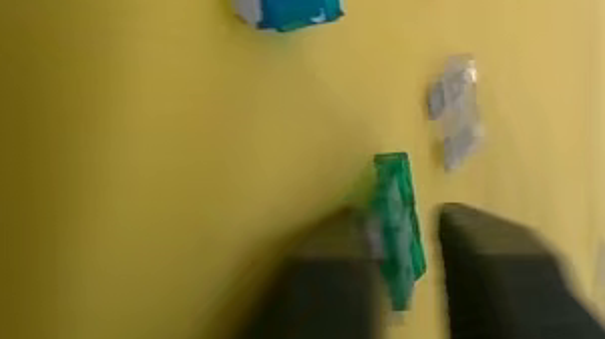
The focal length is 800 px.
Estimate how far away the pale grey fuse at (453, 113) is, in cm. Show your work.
Real span ≈ 2.0 cm
Opposite edges: (449, 62), (459, 166)
Span in the image = √((459 - 449)² + (166 - 62)²) = 104 px
Depth = focal length × real span / span in the image = 800 × 2.0 / 104 = 15.4 cm
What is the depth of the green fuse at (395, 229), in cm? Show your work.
Real span ≈ 2.3 cm
Opposite edges: (383, 153), (408, 307)
Span in the image = √((408 - 383)² + (307 - 153)²) = 156 px
Depth = focal length × real span / span in the image = 800 × 2.3 / 156 = 11.8 cm
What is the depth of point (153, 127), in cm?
7.2
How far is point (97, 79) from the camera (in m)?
0.07
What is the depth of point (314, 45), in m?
0.10
